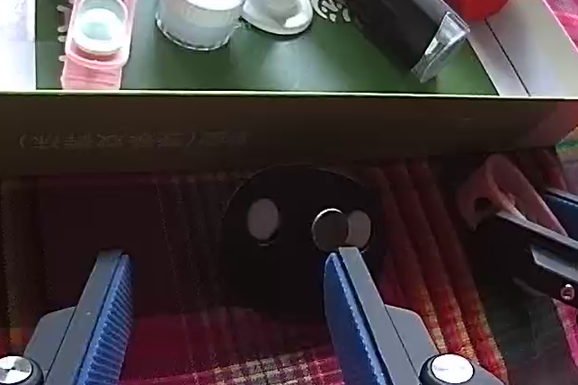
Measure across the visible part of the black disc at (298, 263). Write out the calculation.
Real size ≈ 3.9 cm
Endpoints: (290, 317), (313, 167)
Size in pixels = √((313 - 290)² + (317 - 167)²) = 152 px
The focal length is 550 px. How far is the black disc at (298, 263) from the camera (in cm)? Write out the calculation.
Distance from the camera = focal length · real size / size in pixels = 550 · 3.9 / 152 = 14.1 cm
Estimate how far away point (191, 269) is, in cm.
14.0
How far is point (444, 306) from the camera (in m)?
0.15
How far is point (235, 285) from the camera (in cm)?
13.8
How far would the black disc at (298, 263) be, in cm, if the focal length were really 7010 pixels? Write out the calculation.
Distance from the camera = focal length · real size / size in pixels = 7010 · 3.9 / 152 = 179.9 cm
